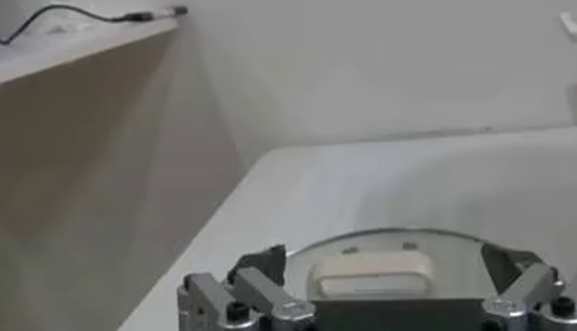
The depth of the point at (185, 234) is 33.7 in.
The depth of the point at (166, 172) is 32.3 in.
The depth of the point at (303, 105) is 28.1 in.
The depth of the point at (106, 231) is 35.5 in.
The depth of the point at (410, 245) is 17.0 in.
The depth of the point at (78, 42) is 22.0 in.
